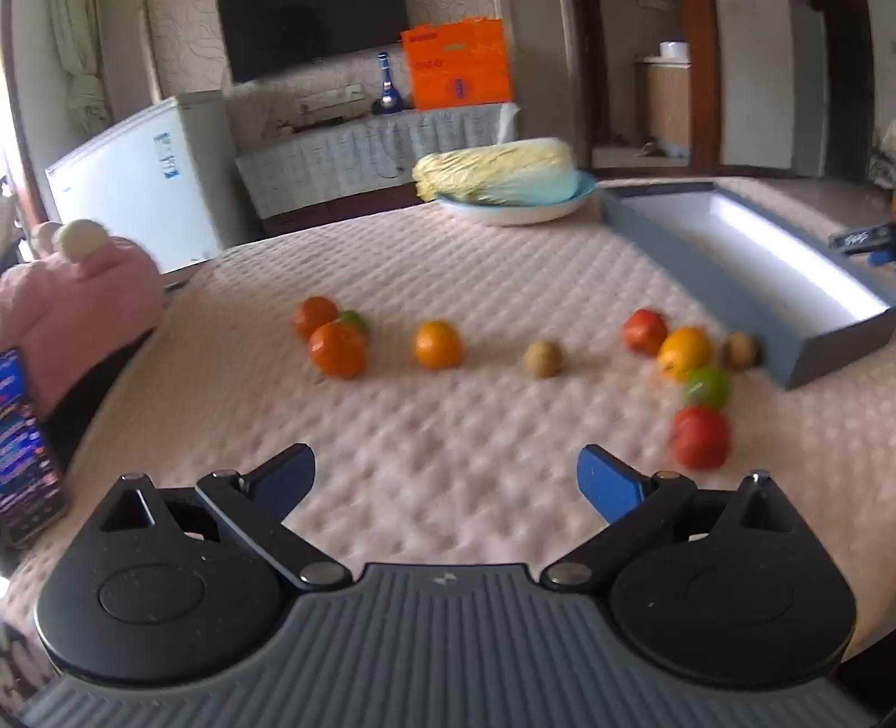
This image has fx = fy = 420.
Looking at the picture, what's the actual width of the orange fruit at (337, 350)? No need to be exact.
36 mm.
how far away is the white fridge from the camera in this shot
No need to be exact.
1355 mm.
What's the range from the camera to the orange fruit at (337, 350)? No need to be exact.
247 mm.
